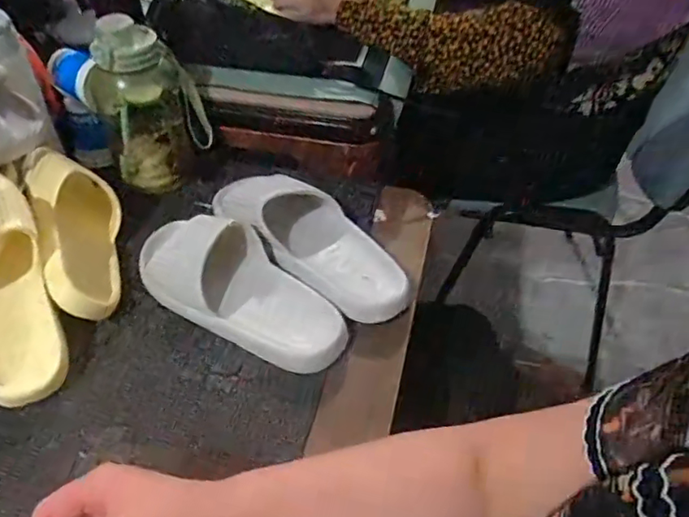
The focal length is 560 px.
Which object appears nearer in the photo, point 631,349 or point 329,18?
point 329,18

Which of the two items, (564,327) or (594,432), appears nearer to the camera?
(594,432)

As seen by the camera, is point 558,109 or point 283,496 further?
point 558,109

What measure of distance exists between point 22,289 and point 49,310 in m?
0.034

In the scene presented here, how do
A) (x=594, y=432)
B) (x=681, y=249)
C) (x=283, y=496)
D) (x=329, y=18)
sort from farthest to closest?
(x=681, y=249), (x=329, y=18), (x=283, y=496), (x=594, y=432)

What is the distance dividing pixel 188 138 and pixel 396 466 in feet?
1.725

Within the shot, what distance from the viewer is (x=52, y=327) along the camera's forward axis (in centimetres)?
53.9

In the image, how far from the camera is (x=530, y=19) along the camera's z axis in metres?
0.694

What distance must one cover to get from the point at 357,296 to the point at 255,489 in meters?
0.246

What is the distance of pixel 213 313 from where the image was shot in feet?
1.887

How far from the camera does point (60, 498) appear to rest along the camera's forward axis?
1.213 feet

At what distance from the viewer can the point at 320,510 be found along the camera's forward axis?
41.3 centimetres

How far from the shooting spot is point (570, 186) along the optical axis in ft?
3.289

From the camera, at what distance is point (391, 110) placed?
72.2 cm

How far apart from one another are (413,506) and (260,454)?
6.35 inches

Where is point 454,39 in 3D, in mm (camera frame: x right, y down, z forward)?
(145, -289, 745)

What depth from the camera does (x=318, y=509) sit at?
41.4 cm

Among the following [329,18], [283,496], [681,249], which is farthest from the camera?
[681,249]

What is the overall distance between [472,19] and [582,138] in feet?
1.038

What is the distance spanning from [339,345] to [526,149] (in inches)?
20.39

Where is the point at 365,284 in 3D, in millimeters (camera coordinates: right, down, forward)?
(22, 28, 613)

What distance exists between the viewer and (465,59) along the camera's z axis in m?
0.749

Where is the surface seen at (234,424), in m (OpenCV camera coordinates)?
(-0.103, 0.154, 0.523)
